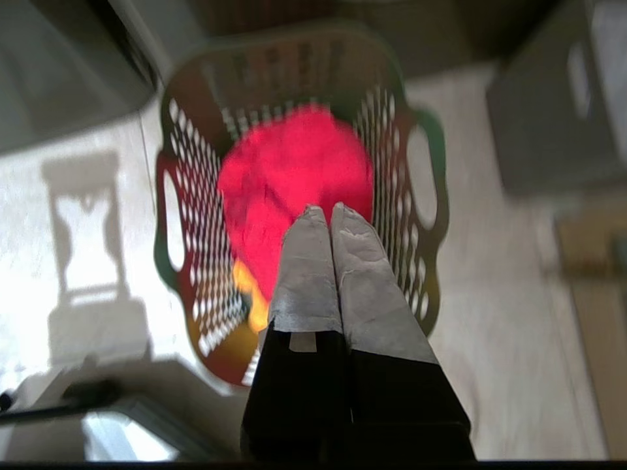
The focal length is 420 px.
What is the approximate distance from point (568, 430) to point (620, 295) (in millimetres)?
259

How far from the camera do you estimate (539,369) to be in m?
0.75

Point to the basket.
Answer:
(426,196)

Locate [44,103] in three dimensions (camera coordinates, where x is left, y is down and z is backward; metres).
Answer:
(0.401, -0.196, -0.606)

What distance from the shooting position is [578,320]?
29.10 inches

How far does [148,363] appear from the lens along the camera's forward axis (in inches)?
27.57

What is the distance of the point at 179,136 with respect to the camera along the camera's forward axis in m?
0.51

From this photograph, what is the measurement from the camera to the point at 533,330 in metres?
0.76

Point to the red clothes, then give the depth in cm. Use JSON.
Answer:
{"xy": [292, 170], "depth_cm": 60.4}

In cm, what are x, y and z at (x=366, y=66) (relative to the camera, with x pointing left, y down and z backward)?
(-6.3, -20.5, -51.5)

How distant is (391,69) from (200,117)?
0.820ft

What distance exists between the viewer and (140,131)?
2.492ft

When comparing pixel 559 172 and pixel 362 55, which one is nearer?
pixel 362 55

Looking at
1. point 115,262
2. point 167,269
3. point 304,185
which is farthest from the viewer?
point 115,262

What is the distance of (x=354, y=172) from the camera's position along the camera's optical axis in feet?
1.98

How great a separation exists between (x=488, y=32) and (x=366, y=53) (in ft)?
0.73

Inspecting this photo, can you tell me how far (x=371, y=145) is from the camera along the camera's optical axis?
59.2 cm

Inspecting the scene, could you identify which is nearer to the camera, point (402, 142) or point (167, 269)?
point (167, 269)

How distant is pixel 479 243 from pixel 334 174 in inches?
13.32
